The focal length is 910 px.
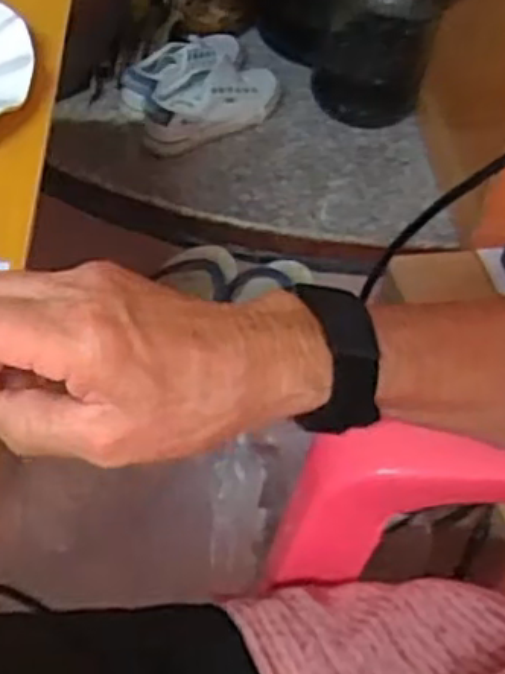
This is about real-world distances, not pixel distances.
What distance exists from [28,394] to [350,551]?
243mm

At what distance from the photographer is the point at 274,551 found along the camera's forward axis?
55.0 centimetres

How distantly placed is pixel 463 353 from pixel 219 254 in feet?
2.704

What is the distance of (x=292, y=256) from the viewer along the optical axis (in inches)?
47.69

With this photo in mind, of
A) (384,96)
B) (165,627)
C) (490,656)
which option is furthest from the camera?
(384,96)

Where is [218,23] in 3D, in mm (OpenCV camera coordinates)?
(-54, -498, 1399)

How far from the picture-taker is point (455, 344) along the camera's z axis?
1.285 feet

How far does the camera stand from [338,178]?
125.9 centimetres

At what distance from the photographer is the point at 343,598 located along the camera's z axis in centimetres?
50.1

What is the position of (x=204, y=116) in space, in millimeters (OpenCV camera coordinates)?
(-66, -306, 1238)

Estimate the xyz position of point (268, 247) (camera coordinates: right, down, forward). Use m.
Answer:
(0.021, -0.120, 1.215)

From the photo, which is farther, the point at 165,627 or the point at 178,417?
the point at 165,627

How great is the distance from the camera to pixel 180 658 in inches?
18.32

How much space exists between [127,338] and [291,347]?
6.9cm

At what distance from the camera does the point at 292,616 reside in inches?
19.15

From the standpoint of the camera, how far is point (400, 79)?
125.4 cm

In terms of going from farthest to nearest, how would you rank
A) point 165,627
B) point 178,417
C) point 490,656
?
1. point 165,627
2. point 490,656
3. point 178,417

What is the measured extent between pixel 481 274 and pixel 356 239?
337 millimetres

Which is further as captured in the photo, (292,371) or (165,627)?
(165,627)

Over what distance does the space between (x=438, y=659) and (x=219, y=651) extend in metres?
0.102

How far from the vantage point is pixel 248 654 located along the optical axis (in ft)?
1.543

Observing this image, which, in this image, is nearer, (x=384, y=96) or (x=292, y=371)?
(x=292, y=371)

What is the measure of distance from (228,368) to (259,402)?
0.068ft
